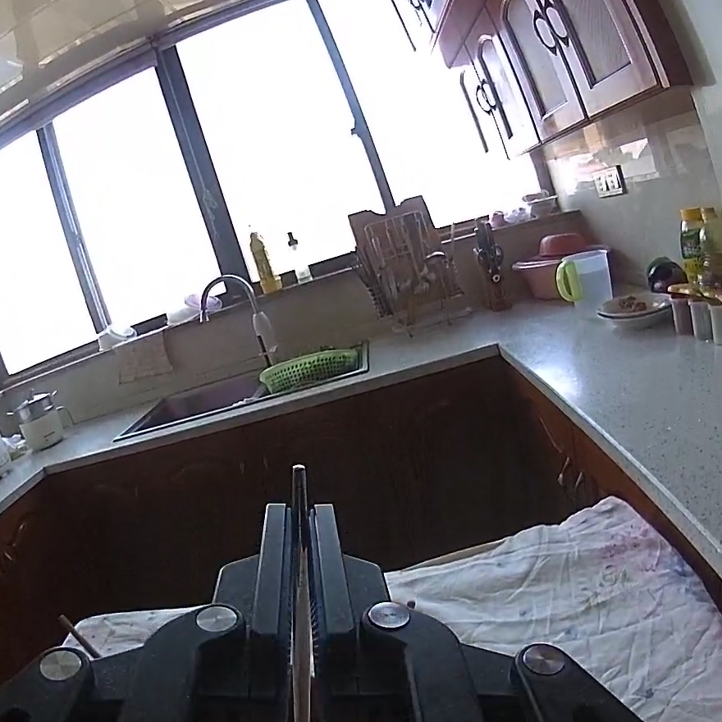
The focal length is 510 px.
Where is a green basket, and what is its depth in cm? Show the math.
Location: (307, 370)
Endpoints: (261, 383), (360, 355)
Size in the image = sqrt((360 - 261)^2 + (383 - 355)^2) = 103 px
Physical size ≈ 29.5 cm
Distance from the camera = focal length * physical size / size in the image = 510 * 29.5 / 103 = 146.1 cm
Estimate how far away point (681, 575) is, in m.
0.369
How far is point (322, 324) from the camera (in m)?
1.760
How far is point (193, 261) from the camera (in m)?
2.000
